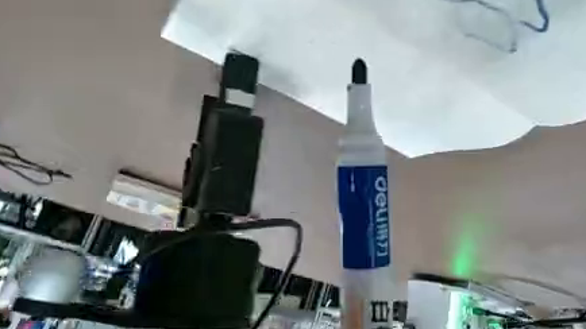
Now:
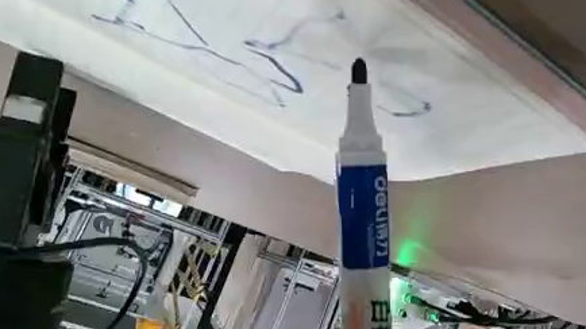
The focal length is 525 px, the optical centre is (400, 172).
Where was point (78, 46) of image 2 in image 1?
[313, 29]
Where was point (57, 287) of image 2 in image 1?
[256, 263]
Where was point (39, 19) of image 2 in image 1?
[298, 3]
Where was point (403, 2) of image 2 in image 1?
out of view
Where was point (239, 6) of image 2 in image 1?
out of view
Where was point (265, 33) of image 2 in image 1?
out of view
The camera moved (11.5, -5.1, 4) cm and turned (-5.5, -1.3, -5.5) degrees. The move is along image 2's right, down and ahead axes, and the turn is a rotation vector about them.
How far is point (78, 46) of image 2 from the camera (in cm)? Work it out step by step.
Match in image 1: (313, 29)
Lens distortion: small
Corrected for the turn = (313, 29) rotated by (5.5, 1.3, 5.5) degrees = (340, -34)
Disparity in x = 340 - 78 = 262 px
Pixels from centre = 340 - 400 = -60 px
Depth = (focal length · move right - pixels from centre · move ahead) / disparity = (525 · 11.5 - (-60) · 4) / 262 = (6037.5 - (-240)) / 262 = 6277.5 / 262 = 24.0 cm
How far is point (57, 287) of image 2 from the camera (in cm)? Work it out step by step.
Match in image 1: (256, 263)
Lens distortion: small
Corrected for the turn = (256, 263) rotated by (5.5, 1.3, 5.5) degrees = (265, 198)
Disparity in x = 265 - 57 = 208 px
Pixels from centre = 265 - 400 = -135 px
Depth = (focal length · move right - pixels from centre · move ahead) / disparity = (525 · 11.5 - (-135) · 4) / 208 = (6037.5 - (-540)) / 208 = 6577.5 / 208 = 31.6 cm
